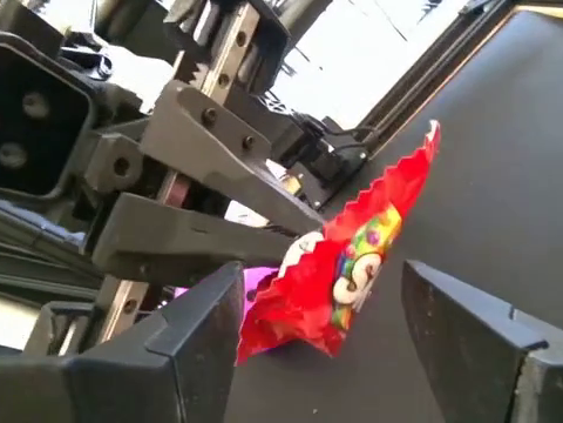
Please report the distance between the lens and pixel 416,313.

9.3 cm.

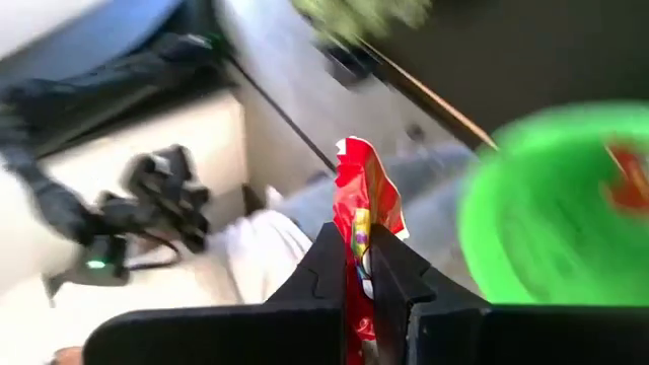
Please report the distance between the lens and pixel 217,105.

294.5 cm.

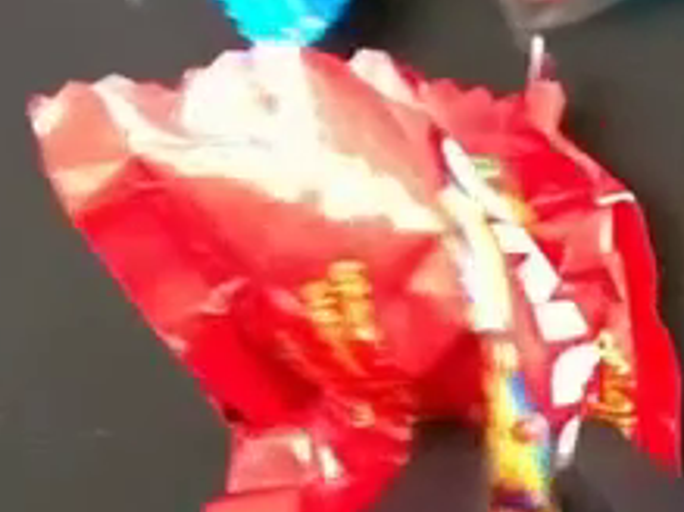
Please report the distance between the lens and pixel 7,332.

15.1 cm.

